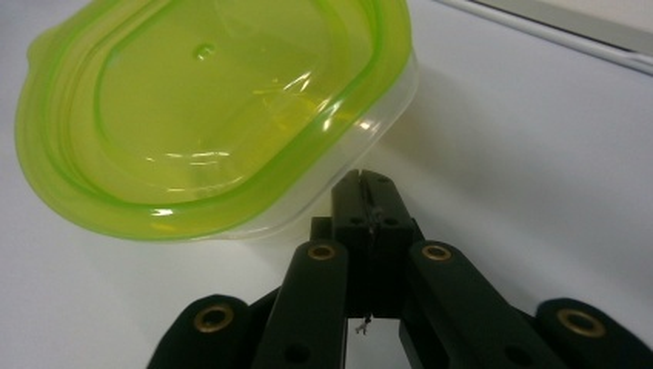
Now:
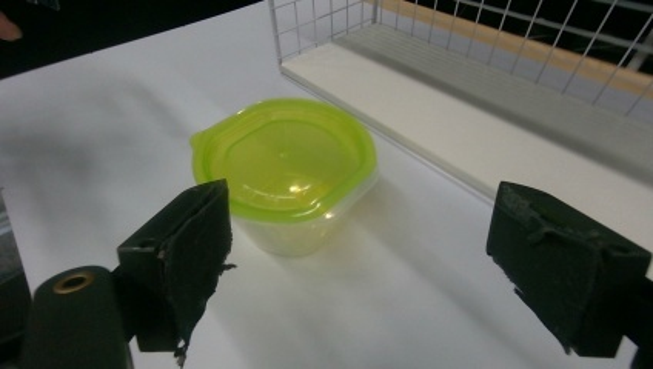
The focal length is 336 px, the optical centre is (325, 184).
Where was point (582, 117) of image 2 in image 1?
out of view
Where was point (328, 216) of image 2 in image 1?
moved
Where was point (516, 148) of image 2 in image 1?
out of view
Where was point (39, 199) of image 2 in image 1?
out of view
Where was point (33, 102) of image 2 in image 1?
out of view
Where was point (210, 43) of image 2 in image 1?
out of view
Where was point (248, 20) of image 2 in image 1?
out of view
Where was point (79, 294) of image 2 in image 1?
on the gripper
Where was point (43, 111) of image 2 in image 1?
out of view
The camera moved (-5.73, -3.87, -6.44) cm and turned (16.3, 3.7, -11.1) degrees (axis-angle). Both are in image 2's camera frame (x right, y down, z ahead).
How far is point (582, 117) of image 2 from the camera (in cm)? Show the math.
Same point in image 1: out of view, so can't triangulate
Estimated depth ≈ 28.6 cm
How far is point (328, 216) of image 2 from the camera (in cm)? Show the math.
Same point in image 1: it moved, so can't triangulate
Estimated depth ≈ 16.9 cm
